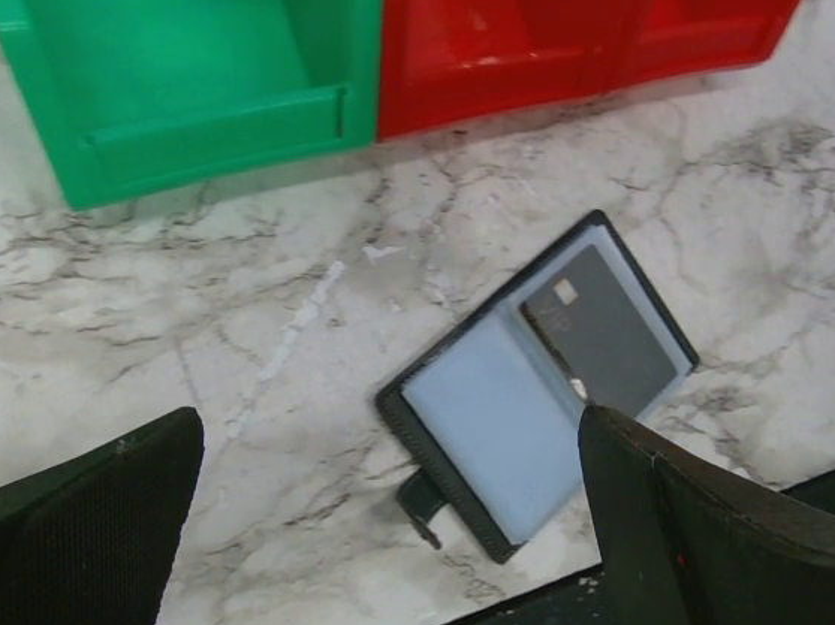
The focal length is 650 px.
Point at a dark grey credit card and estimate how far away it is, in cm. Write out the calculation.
Pixel: (581, 313)
Edge pixels: (554, 274), (646, 406)
Span in the image = √((646 − 554)² + (406 − 274)²) = 161 px
True span ≈ 8.4 cm
Distance from the camera = focal length × true span / span in the image = 650 × 8.4 / 161 = 33.9 cm
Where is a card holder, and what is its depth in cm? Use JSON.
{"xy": [436, 488], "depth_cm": 29.9}
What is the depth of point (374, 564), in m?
0.291
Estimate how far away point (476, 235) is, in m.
0.318
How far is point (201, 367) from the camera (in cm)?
26.9
